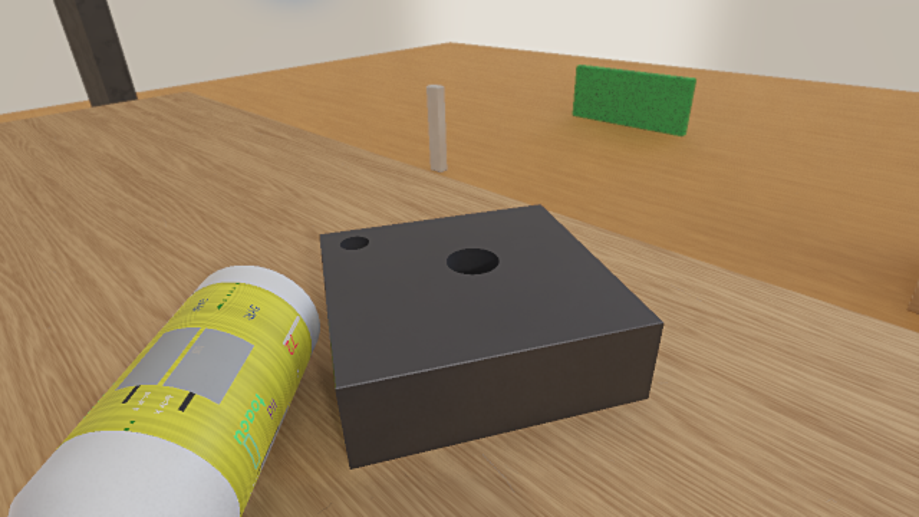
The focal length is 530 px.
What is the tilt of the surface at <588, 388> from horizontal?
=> about 90°
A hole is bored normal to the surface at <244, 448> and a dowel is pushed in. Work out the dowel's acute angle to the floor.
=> about 15°
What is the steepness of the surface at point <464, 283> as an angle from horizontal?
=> about 0°
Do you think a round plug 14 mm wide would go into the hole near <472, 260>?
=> yep
